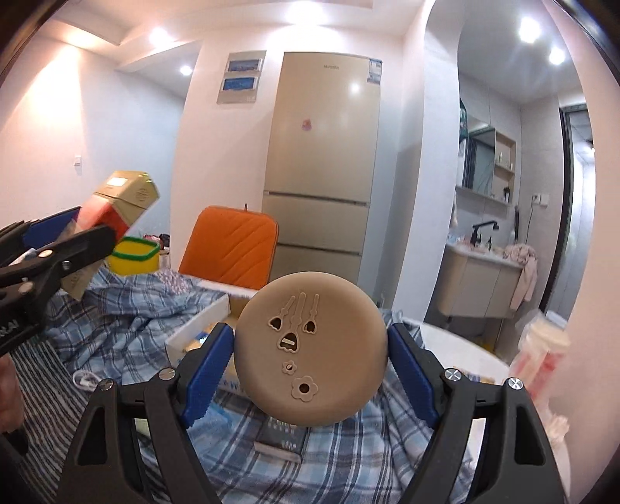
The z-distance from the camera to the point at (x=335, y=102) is 967 mm.
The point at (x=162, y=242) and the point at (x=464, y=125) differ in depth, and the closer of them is the point at (x=464, y=125).
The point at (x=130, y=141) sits 2076 mm from the camera.
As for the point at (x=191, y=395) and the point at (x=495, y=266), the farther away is the point at (x=495, y=266).
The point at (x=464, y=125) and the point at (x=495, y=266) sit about 899 mm from each other.
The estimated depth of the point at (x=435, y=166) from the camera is 1082 mm.
